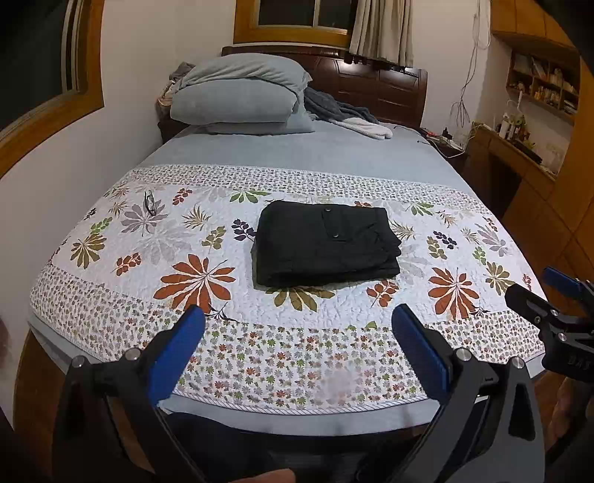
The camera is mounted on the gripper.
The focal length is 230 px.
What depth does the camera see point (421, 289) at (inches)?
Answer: 18.4 inches
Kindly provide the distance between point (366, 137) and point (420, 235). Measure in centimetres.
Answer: 89.3 centimetres
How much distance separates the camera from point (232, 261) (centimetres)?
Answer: 50.1 centimetres
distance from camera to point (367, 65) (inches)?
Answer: 57.3 inches
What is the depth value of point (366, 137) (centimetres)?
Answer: 124.5 centimetres
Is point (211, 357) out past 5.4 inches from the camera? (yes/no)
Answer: Yes
